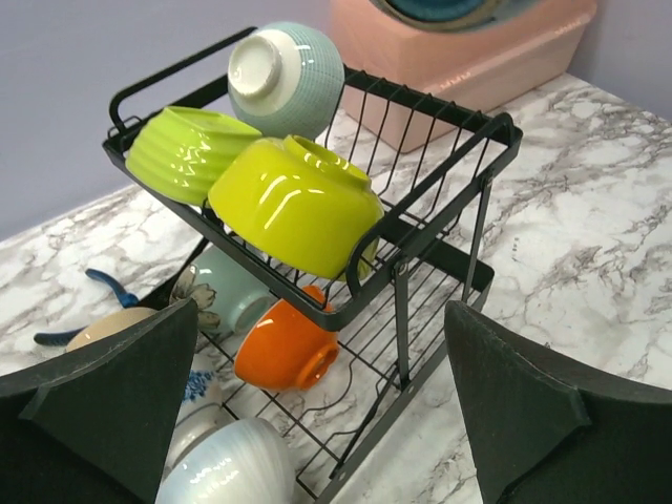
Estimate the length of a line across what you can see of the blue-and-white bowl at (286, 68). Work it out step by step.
True size ≈ 9.6 cm
Opposite edges: (227, 76), (343, 83)
Apparent size = √((343 - 227)² + (83 - 76)²) = 116 px
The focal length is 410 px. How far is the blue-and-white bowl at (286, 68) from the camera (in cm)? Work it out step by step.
Distance = focal length · true size / apparent size = 410 · 9.6 / 116 = 33.9 cm
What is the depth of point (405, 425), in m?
0.41
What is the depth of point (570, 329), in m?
0.45
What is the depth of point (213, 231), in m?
0.26
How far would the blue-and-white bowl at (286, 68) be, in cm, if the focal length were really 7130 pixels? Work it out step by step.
Distance = focal length · true size / apparent size = 7130 · 9.6 / 116 = 590.1 cm
